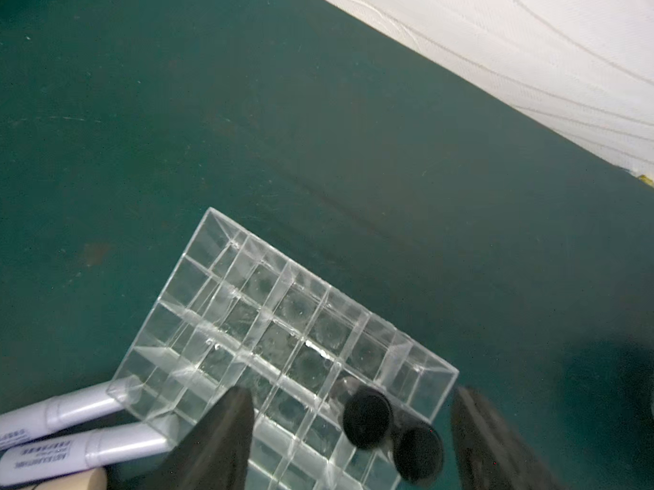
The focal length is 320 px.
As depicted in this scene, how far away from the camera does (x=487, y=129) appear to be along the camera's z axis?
285mm

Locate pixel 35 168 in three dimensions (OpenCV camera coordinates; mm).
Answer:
(-214, -54, 246)

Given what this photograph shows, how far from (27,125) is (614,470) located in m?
0.48

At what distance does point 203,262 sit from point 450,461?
20.6 centimetres

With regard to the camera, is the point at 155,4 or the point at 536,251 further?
the point at 155,4

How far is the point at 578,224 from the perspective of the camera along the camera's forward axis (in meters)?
0.26

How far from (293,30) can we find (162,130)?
15.4 cm

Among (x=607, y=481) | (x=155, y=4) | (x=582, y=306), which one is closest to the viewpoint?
(x=607, y=481)

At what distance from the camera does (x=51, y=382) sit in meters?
0.21

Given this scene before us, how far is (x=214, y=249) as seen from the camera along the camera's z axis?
0.24 m

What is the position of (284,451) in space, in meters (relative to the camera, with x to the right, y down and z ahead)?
(-0.025, 0.117, 0.206)

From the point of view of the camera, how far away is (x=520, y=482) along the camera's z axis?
0.202 feet

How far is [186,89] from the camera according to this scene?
27.5 centimetres

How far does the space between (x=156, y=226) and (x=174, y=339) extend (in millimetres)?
78

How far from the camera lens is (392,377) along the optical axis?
0.21m

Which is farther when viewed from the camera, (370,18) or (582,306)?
(370,18)

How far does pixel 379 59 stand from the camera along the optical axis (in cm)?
30.0

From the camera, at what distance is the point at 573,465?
213 millimetres

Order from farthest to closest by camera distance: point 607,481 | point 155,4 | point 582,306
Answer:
point 155,4, point 582,306, point 607,481

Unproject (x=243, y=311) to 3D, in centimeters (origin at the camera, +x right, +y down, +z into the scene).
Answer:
(-5.6, 4.1, 22.6)

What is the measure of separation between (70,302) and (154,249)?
5.7 centimetres

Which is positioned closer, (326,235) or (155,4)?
(326,235)

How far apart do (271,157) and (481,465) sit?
23.3cm
